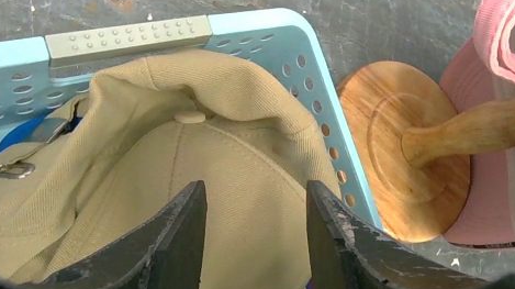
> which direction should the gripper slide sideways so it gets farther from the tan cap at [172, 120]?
Right
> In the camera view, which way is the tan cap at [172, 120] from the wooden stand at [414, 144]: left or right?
Left
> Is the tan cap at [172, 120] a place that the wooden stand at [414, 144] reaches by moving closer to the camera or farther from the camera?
Closer
